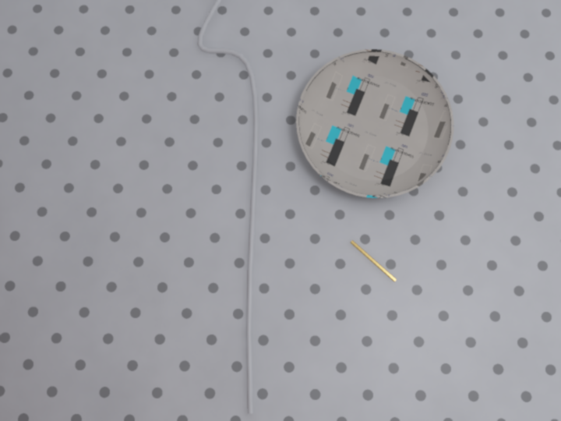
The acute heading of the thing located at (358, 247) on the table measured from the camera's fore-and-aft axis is 47 deg.
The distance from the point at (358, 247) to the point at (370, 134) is 11cm.
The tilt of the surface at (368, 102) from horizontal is 0 deg.
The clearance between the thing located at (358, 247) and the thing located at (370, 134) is 4cm.
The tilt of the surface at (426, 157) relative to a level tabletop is 31 deg.
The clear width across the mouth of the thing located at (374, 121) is 15cm.
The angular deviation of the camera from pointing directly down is 13 deg.
